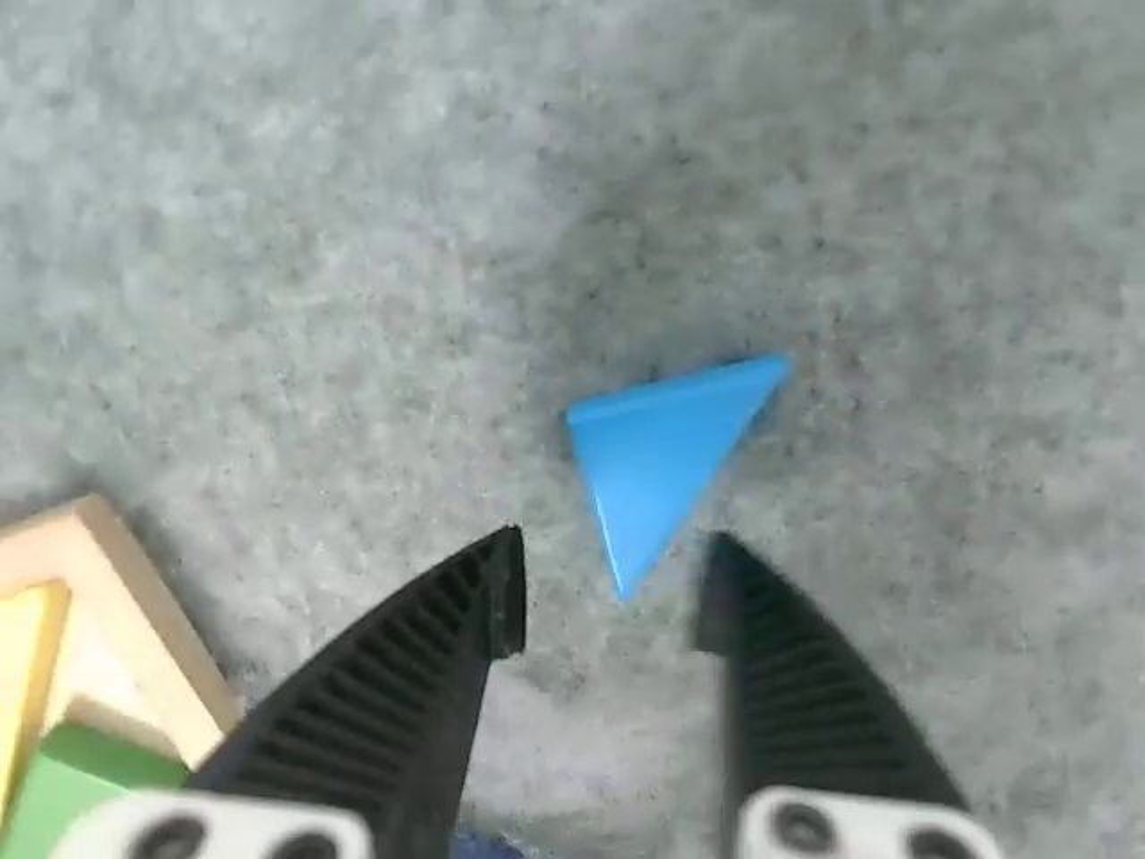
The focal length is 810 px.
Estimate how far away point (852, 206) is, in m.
0.12
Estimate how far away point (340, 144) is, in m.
0.12
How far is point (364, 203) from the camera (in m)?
0.12
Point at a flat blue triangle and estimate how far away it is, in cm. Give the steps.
Pixel: (664, 448)
Endpoints: (592, 399), (708, 481)
Size in the image = sqrt((708 - 592)^2 + (481 - 399)^2) = 142 px
Physical size ≈ 2.1 cm
Distance = focal length * physical size / size in the image = 810 * 2.1 / 142 = 12.0 cm
